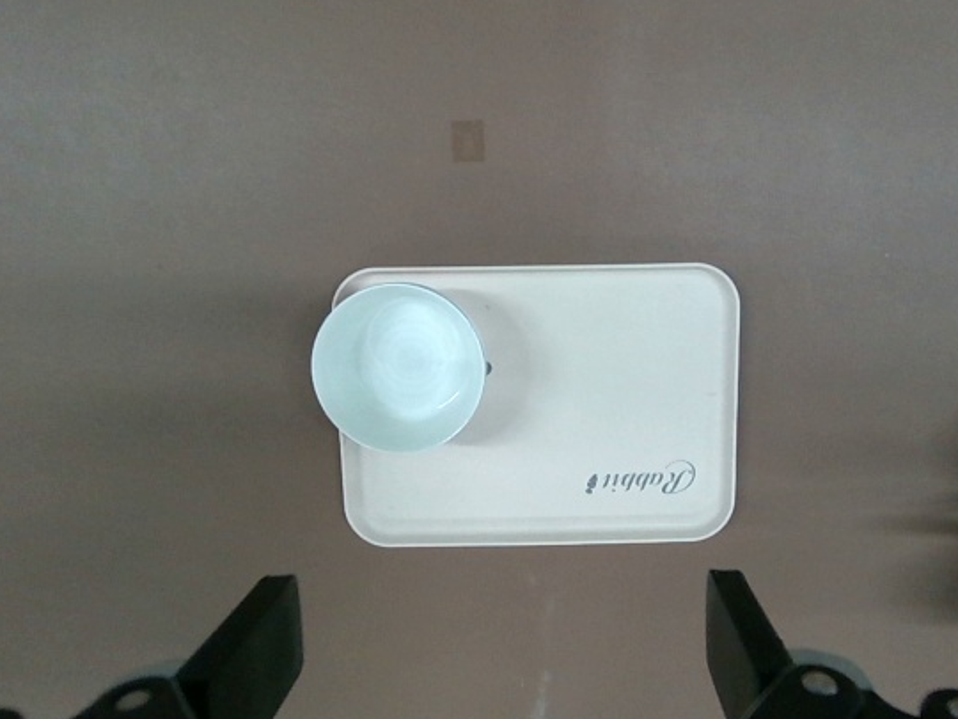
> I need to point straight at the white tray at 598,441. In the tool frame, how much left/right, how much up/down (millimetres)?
The alignment correction needed for the white tray at 598,441 in the end effector's frame is 48 millimetres to the right and 62 millimetres down.
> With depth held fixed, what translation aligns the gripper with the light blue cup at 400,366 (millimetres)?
About 103 millimetres to the left and 1 millimetre up.
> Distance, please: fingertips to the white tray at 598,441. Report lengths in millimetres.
382 millimetres.
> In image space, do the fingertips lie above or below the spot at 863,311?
In the image, the fingertips are below the spot at 863,311.
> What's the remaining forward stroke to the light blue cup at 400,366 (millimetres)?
352 millimetres forward.
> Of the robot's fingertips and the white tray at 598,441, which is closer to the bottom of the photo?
The robot's fingertips are nearer the bottom of the photo than the white tray at 598,441.
